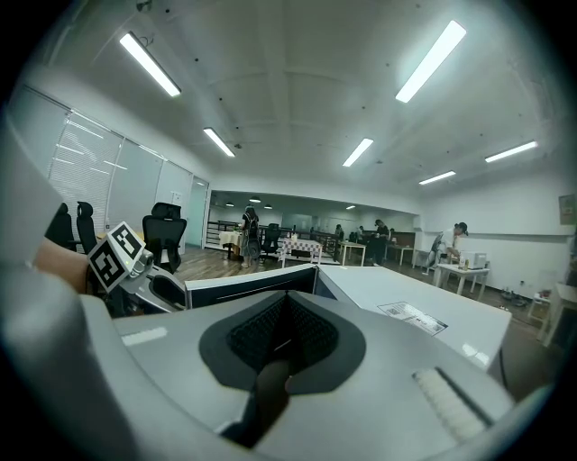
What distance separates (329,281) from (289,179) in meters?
4.517

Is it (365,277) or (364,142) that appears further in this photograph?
(364,142)

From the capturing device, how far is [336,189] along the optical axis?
4.480m

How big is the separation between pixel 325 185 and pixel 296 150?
1.513 meters

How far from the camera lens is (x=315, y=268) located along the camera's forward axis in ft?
1.367

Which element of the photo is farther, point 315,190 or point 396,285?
point 315,190

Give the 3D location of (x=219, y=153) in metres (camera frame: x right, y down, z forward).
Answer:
(-2.482, -2.520, 4.286)

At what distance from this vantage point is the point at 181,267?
2.442 metres

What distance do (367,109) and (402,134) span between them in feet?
3.890

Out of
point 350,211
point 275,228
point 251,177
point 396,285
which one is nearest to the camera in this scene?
point 396,285

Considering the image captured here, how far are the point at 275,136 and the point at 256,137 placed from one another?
1.921 ft

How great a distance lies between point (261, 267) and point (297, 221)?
107.56 inches

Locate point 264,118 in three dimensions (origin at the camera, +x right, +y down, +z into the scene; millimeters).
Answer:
(-603, -2631, 2891)

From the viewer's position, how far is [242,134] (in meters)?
3.520

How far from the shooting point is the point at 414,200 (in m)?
4.360

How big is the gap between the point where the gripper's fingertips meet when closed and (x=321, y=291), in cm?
31.7

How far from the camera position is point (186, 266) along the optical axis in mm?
2538

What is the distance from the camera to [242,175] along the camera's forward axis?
4.549m

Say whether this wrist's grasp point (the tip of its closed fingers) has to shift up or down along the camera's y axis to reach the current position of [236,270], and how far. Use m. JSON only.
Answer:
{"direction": "down", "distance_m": 1.031}

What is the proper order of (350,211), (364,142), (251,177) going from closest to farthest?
(364,142) → (251,177) → (350,211)

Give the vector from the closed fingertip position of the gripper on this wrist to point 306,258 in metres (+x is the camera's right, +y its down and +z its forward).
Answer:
(0.606, 1.170, 4.518)

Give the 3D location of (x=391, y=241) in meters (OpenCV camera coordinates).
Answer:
(4.466, 0.789, 5.090)

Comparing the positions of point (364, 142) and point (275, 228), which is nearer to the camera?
point (364, 142)

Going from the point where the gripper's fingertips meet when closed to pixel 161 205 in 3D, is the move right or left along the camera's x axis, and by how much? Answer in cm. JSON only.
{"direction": "left", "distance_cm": 137.9}

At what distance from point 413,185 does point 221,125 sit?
7179 millimetres

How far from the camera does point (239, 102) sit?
2338 millimetres

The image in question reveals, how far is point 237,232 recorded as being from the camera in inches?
142.72
